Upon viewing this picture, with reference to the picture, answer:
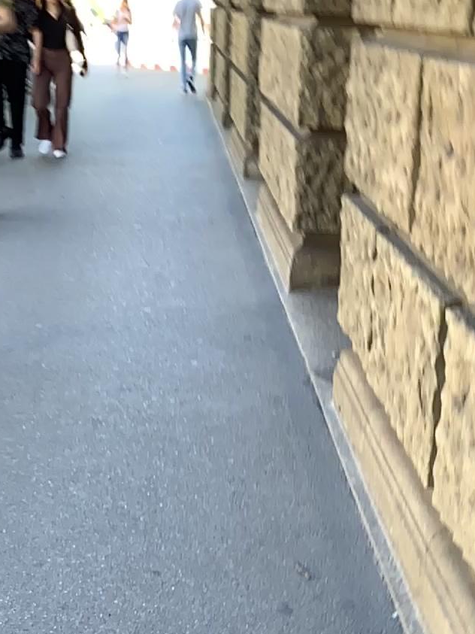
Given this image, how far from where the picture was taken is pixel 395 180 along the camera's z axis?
315 centimetres

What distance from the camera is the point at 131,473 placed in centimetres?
361

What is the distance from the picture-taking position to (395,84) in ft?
10.4

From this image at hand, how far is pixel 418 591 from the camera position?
2731 mm

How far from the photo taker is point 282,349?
4.91 metres

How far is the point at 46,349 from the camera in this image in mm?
4809

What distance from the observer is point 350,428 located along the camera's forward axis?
13.1 ft

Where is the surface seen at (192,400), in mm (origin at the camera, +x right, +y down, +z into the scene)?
(-157, 294, 4262)

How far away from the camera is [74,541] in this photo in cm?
316

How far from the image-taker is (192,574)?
299 centimetres
